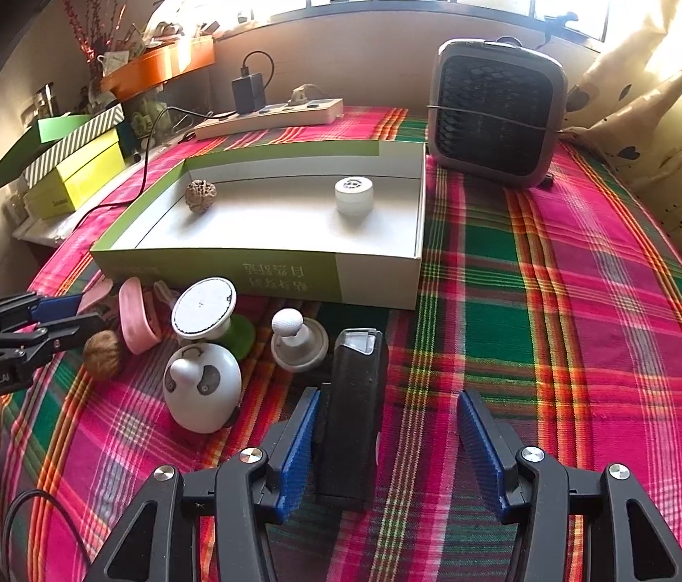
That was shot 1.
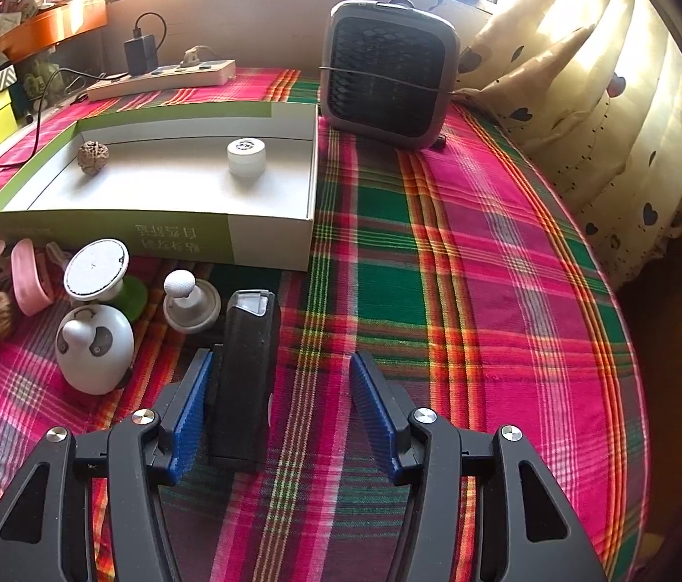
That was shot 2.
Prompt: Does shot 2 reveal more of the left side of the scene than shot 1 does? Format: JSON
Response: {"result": "no"}

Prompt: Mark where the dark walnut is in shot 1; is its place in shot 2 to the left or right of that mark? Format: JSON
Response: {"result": "left"}

